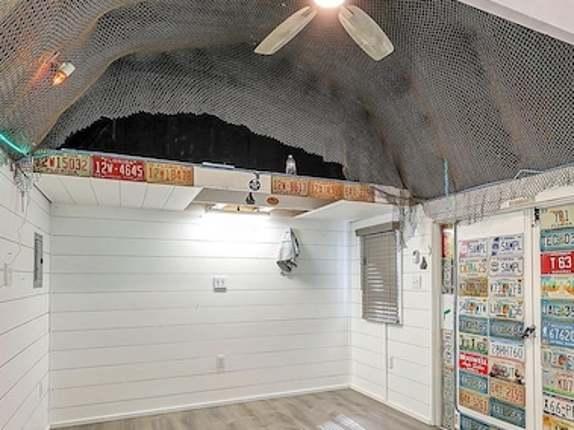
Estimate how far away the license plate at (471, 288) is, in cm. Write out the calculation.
Edges: (457, 287), (487, 287)
Physical size ≈ 24.8 cm
Size in pixels = 487 - 457 = 30 px
Focal length ≈ 450 px
Distance from the camera = focal length * physical size / size in pixels = 450 * 24.8 / 30 = 372.0 cm
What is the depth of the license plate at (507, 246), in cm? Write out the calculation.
Edges: (490, 246), (523, 244)
Physical size ≈ 24.9 cm
Size in pixels = sqrt((523 - 490)^2 + (246 - 244)^2) = 33 px
Distance from the camera = focal length * physical size / size in pixels = 450 * 24.9 / 33 = 339.5 cm
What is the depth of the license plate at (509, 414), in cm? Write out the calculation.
Edges: (489, 407), (525, 418)
Physical size ≈ 27.8 cm
Size in pixels = sqrt((525 - 489)^2 + (418 - 407)^2) = 38 px
Distance from the camera = focal length * physical size / size in pixels = 450 * 27.8 / 38 = 329.2 cm
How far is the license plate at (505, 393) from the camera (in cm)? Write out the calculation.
Edges: (489, 388), (525, 396)
Physical size ≈ 27.7 cm
Size in pixels = sqrt((525 - 489)^2 + (396 - 388)^2) = 37 px
Distance from the camera = focal length * physical size / size in pixels = 450 * 27.7 / 37 = 336.9 cm
